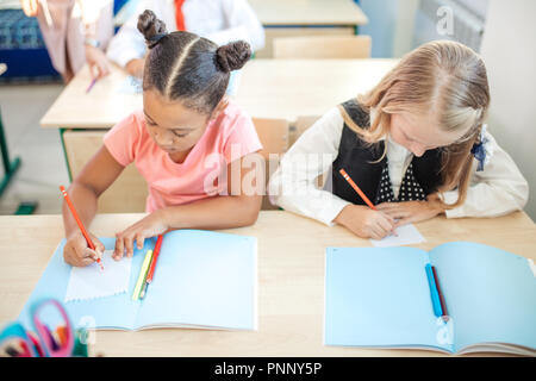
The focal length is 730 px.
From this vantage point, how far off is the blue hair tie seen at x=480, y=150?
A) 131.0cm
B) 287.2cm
A
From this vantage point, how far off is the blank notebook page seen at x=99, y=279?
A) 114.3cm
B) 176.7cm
A
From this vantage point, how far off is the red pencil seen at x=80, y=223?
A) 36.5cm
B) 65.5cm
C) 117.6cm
C
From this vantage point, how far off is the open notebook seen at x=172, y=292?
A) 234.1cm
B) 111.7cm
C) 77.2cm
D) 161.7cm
B
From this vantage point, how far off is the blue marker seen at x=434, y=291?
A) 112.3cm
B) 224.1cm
A
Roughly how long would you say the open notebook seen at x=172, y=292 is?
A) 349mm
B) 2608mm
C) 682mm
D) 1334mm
A
